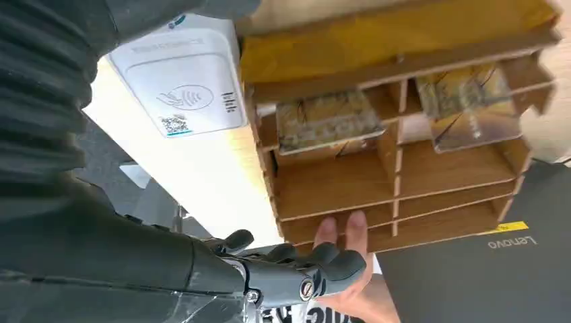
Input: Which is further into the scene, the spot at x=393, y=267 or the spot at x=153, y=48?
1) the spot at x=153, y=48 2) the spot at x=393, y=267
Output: 2
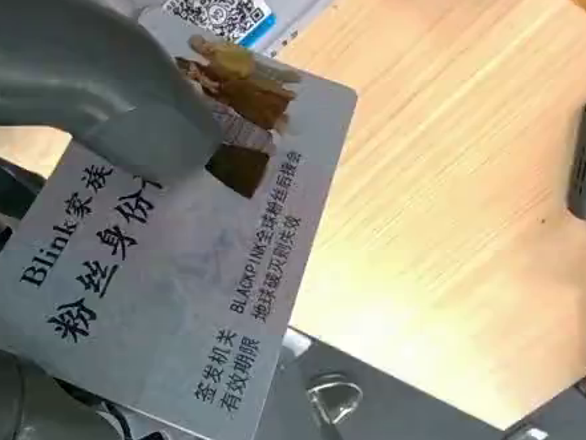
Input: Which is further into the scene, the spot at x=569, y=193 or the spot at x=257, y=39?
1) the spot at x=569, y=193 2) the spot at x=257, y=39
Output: 1
